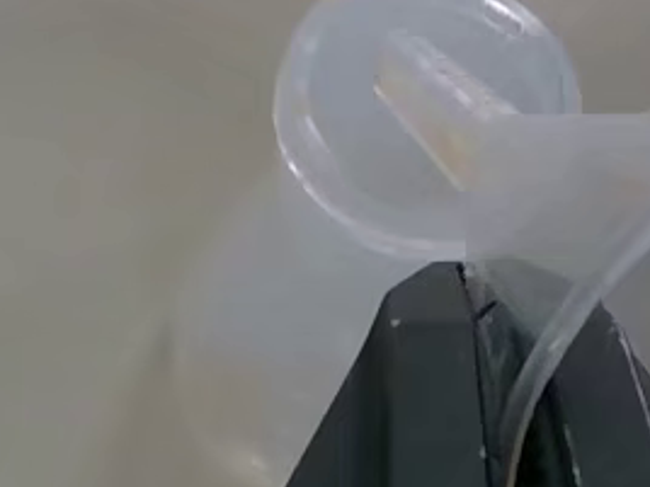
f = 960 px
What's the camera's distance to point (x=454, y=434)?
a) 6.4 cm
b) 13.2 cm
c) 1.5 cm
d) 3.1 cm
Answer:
a
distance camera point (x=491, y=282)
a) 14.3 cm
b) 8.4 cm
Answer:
b
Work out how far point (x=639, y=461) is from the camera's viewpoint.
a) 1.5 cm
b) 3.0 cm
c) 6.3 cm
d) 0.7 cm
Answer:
c
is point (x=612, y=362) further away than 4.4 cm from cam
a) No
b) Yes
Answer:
b
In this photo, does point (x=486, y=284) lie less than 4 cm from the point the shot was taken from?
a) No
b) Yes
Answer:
a
